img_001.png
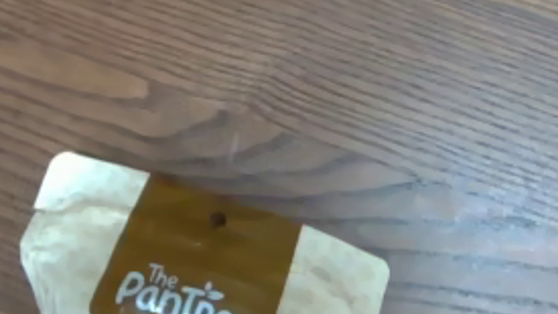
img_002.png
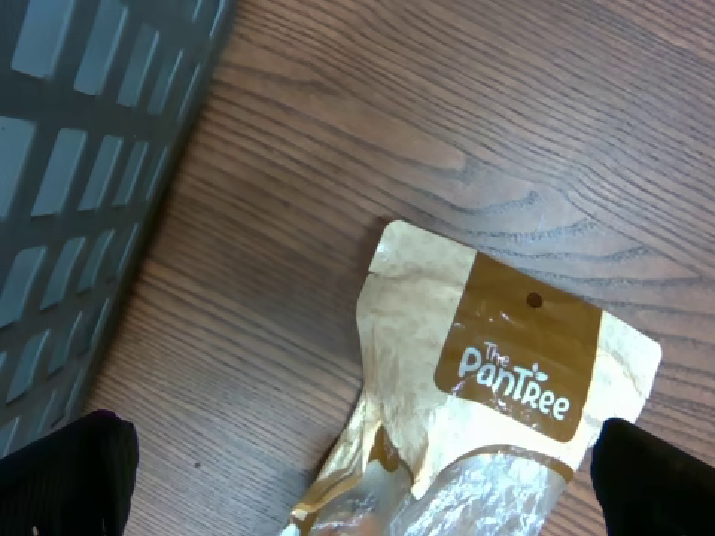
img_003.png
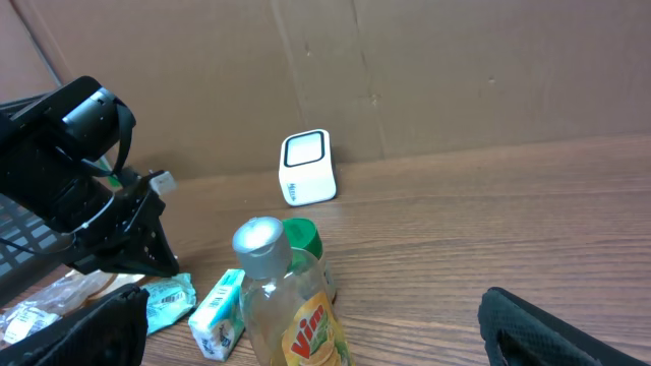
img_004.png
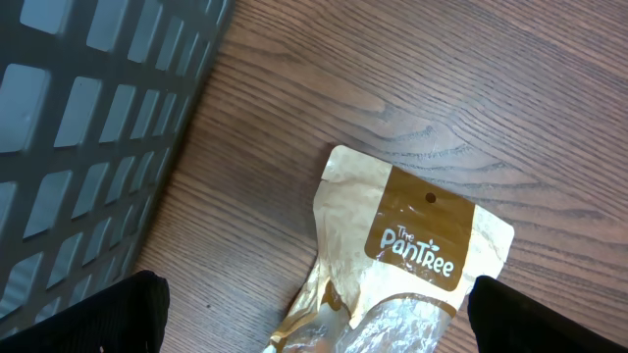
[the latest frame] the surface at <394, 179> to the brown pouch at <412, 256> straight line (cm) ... 5.3
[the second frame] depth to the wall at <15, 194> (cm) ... 11.9
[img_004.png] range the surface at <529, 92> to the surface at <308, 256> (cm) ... 20.9
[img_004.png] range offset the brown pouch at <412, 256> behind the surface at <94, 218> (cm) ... 5.5
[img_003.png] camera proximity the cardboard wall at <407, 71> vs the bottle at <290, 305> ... bottle
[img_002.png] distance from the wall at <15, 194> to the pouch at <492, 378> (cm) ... 18.1
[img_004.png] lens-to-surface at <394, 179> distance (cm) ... 22.3
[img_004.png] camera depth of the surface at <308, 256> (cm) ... 26.2
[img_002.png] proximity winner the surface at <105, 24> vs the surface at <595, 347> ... surface at <105, 24>
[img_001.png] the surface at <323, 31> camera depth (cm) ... 30.8
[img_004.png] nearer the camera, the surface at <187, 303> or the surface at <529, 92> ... surface at <529, 92>
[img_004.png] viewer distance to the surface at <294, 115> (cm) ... 24.7
